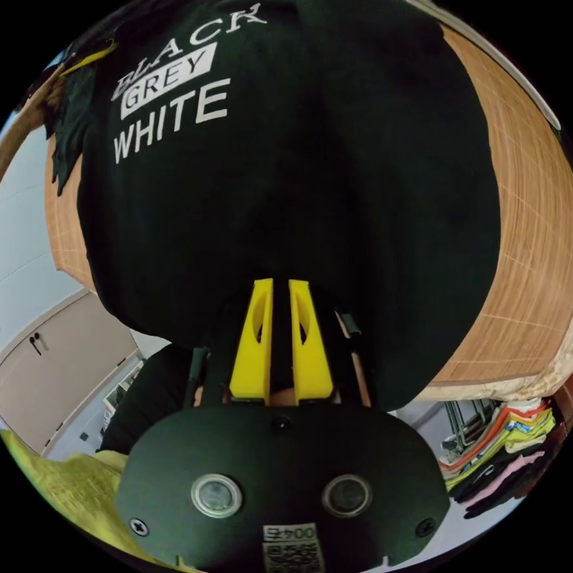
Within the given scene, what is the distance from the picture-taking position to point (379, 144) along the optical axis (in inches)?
4.04

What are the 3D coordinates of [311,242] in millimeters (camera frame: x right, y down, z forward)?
(22, -39, 154)

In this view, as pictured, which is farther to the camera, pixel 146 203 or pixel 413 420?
pixel 413 420

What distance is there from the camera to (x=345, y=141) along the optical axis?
0.370ft

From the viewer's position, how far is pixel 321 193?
0.452 feet

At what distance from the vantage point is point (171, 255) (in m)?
0.187

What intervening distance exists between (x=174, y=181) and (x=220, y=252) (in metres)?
0.098

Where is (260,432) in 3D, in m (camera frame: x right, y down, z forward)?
(-0.008, 0.043, 0.041)

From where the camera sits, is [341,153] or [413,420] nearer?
[341,153]

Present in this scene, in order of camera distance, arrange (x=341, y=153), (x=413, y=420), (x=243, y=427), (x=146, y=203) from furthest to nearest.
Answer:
1. (x=413, y=420)
2. (x=146, y=203)
3. (x=341, y=153)
4. (x=243, y=427)

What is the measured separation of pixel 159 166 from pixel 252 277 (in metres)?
0.172

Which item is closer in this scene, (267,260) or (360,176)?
(360,176)

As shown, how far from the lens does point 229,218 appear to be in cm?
16.1

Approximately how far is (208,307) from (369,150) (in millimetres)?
226

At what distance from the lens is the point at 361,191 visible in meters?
0.124

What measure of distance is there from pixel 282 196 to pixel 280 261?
0.059 m

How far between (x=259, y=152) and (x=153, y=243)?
16.7cm

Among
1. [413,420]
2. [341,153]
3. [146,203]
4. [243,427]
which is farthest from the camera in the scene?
[413,420]

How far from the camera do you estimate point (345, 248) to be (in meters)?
0.149

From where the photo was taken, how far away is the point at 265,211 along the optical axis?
5.99 inches

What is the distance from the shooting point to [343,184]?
0.425 ft

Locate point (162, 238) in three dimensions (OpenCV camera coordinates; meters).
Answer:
(-0.150, -0.058, 0.181)

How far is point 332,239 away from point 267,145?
4.00 inches
